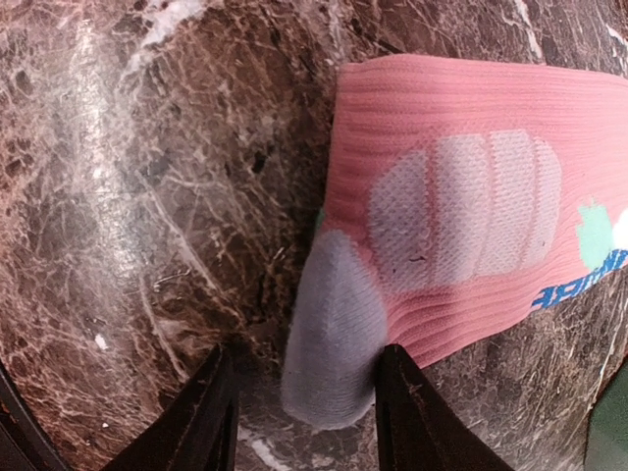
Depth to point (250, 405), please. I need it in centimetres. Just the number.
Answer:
9.8
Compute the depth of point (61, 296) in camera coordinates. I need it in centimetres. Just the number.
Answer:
7.6
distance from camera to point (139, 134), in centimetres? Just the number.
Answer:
7.3
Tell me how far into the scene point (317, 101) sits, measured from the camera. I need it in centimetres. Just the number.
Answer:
8.3
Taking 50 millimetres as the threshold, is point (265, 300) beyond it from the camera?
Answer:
Yes.
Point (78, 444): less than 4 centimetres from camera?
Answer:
No.
